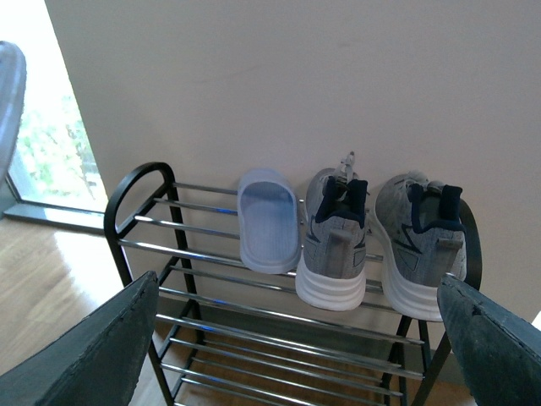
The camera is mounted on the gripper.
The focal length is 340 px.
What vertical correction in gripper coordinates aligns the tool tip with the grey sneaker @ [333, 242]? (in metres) down by 0.15
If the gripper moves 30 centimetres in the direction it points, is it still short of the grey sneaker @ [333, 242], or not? No.
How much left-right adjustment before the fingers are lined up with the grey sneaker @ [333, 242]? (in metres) right by 0.06
